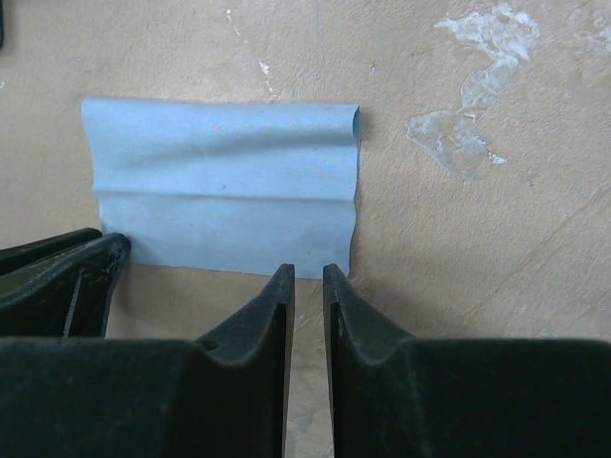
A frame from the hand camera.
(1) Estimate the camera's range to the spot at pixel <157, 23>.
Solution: 17.5 centimeters
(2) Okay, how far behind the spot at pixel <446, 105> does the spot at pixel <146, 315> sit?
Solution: 6.6 centimeters
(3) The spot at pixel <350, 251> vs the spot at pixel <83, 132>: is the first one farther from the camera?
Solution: No
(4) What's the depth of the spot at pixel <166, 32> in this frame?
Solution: 17.5 centimeters
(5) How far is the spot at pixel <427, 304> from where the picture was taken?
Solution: 16.0 centimeters
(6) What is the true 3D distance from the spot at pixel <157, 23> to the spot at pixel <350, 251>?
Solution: 13.4 centimeters
